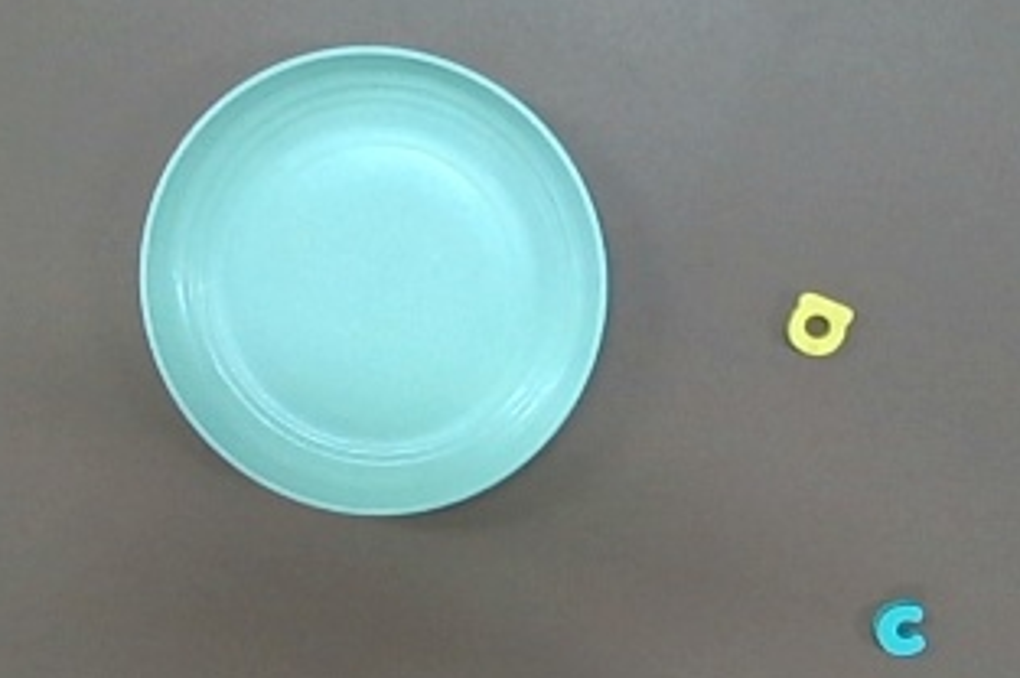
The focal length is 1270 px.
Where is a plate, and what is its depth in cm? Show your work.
Pixel: (369, 239)
Edges: (373, 47), (373, 513)
Apparent span = 513 − 47 = 466 px
Actual span ≈ 19.7 cm
Distance = focal length × actual span / apparent span = 1270 × 19.7 / 466 = 53.7 cm
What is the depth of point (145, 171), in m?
0.55
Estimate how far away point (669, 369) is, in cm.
55.9
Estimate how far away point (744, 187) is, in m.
0.54
